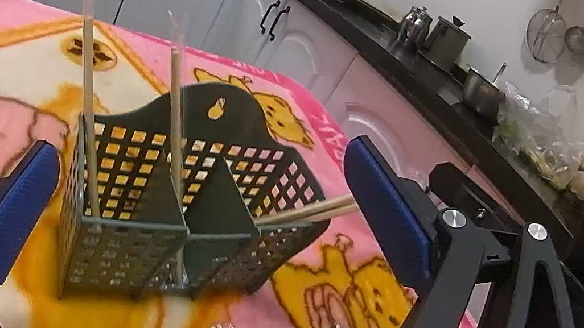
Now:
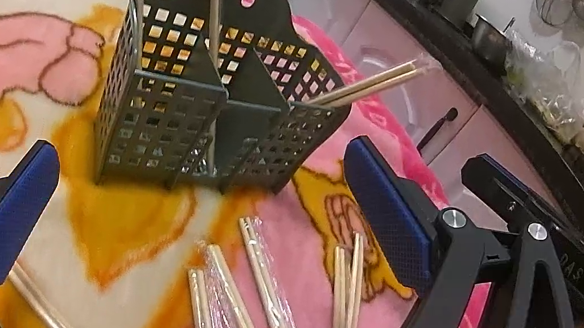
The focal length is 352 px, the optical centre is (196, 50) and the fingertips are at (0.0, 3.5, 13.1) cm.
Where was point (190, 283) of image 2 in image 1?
out of view
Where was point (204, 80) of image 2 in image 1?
[162, 217]
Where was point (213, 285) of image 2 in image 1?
out of view
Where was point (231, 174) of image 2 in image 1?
[201, 284]
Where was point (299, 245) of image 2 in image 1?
out of view
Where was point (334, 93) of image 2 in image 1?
[310, 207]
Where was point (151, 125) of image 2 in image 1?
[111, 251]
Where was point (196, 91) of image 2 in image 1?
[153, 230]
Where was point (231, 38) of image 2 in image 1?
[198, 150]
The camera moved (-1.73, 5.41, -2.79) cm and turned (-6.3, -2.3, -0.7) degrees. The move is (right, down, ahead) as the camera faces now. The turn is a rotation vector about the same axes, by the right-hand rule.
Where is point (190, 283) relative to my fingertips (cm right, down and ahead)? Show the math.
Same point in image 1: out of view, so can't triangulate
Depth by eye ≈ 19.7 cm
Right of the camera ≈ -0.4 cm
Down from the camera ≈ 15.5 cm
From the fingertips = (right, down, depth) - fingertips = (-0.4, 15.5, 19.7) - (0.0, 3.5, 13.1) = (-0.4, 12.0, 6.6) cm
Would closing now pinch that exact spot? no
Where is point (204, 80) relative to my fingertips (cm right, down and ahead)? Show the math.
Same point in image 1: (162, 217)
Lens distortion: too large to triangulate
Depth by eye ≈ 24.6 cm
Right of the camera = (x - centre x) × depth / focal length = (204 - 196) × 24.6 / 352 = 0.6 cm
Down from the camera = (y - centre y) × depth / focal length = (80 - 50) × 24.6 / 352 = 2.1 cm
From the fingertips = (right, down, depth) - fingertips = (0.6, 2.1, 24.6) - (0.0, 3.5, 13.1) = (0.6, -1.4, 11.5) cm
Would closing now pinch that exact spot? no
